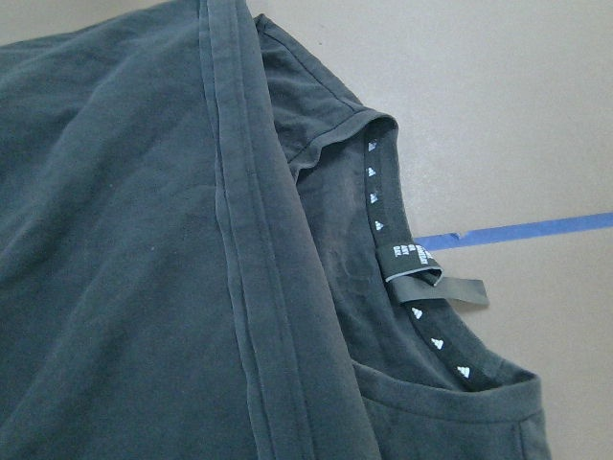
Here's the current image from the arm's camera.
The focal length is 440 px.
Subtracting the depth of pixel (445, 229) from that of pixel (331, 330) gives -4.1 centimeters.
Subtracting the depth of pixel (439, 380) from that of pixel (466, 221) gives 5.2 centimeters.
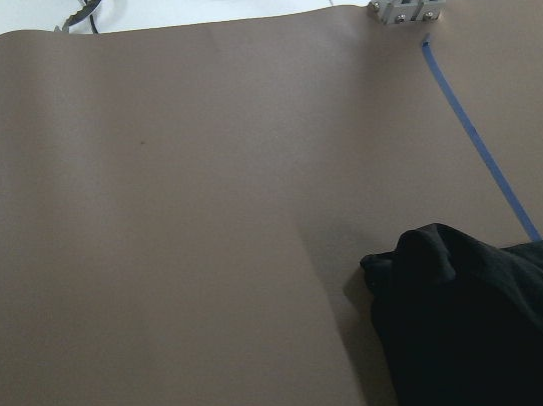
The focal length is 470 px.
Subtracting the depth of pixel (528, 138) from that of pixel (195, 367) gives -13.3 centimeters.
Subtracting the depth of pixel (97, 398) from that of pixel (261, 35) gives 15.3 centimeters.
